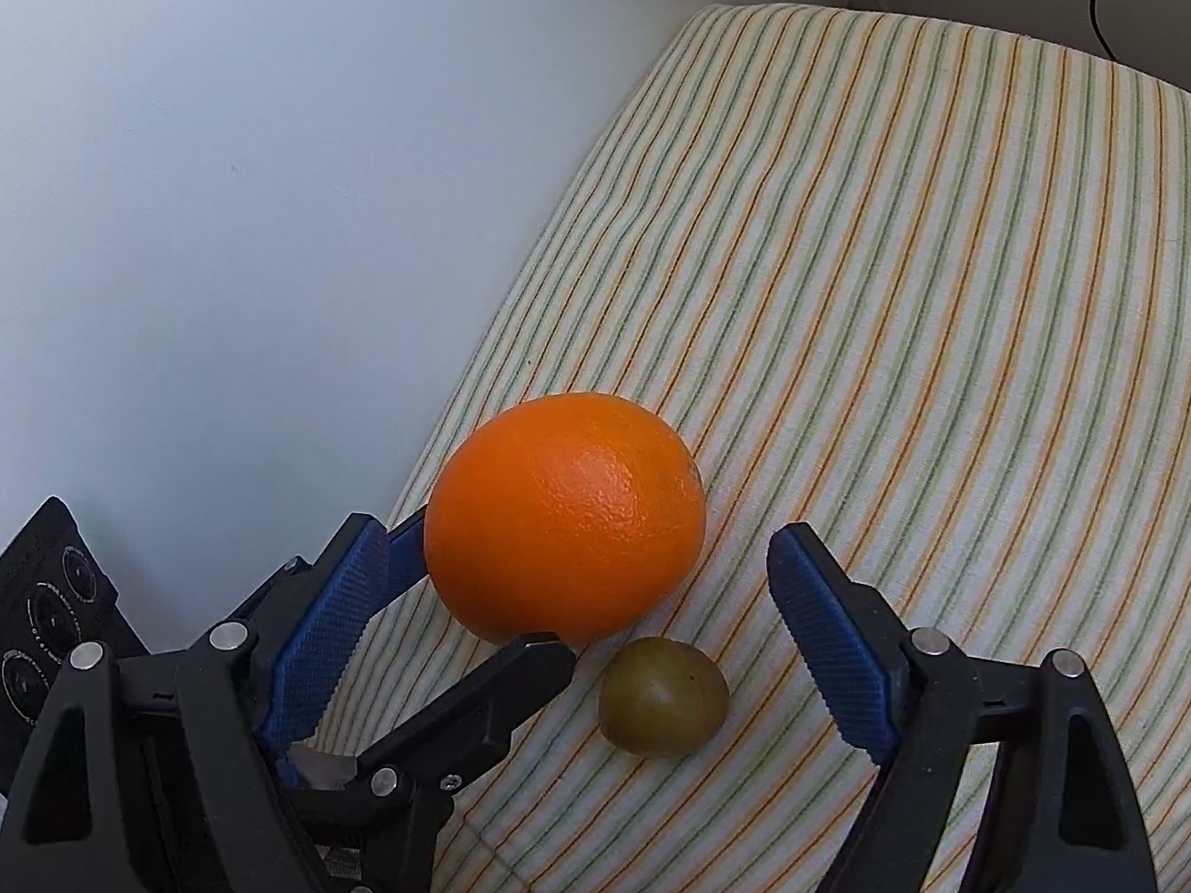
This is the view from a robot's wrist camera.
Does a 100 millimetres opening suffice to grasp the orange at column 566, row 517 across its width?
Yes
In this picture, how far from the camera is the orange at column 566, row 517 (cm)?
10.9 centimetres
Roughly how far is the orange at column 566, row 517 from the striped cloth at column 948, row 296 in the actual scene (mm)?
105 millimetres
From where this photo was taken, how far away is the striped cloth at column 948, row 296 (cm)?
11.0 centimetres
